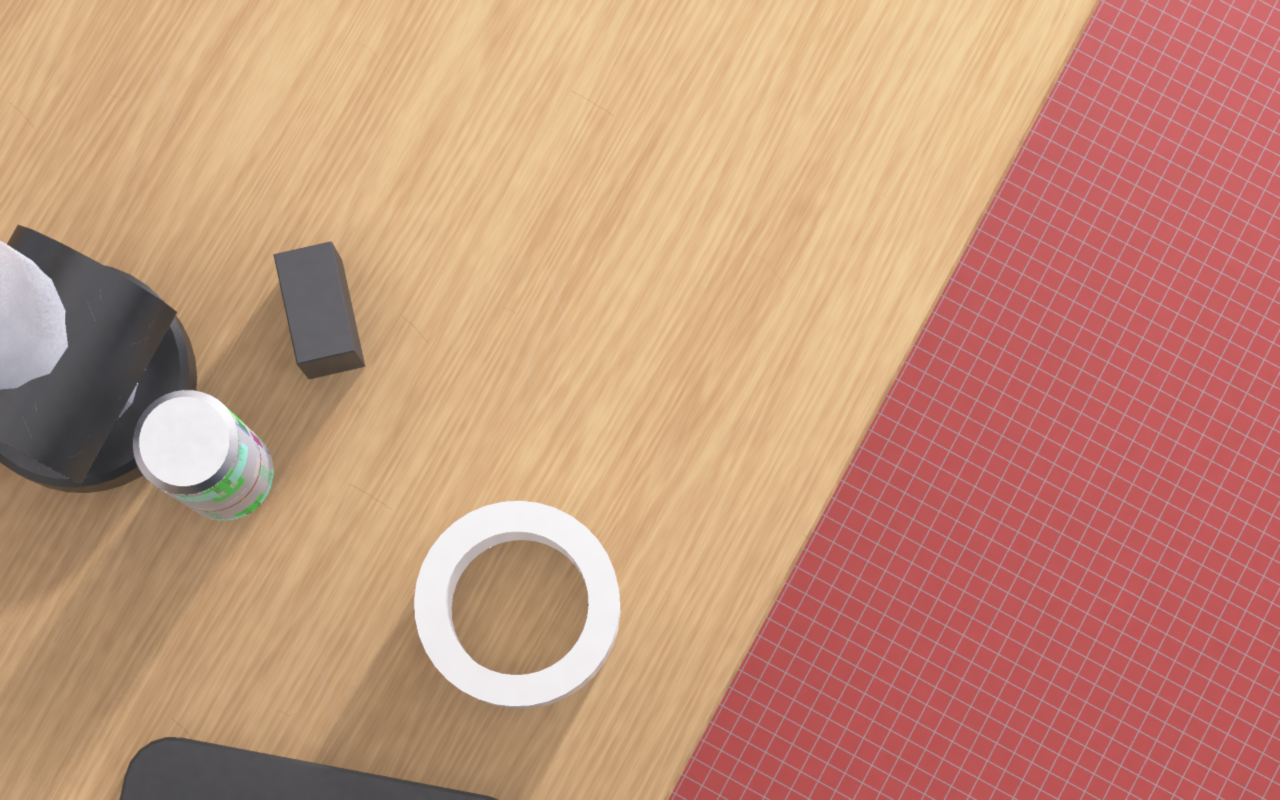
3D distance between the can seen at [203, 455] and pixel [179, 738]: 0.2 m
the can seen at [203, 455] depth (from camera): 1.3 m
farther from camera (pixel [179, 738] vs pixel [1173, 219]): pixel [1173, 219]
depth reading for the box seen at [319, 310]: 1.4 m
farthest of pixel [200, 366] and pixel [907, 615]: pixel [907, 615]
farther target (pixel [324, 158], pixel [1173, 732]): pixel [1173, 732]
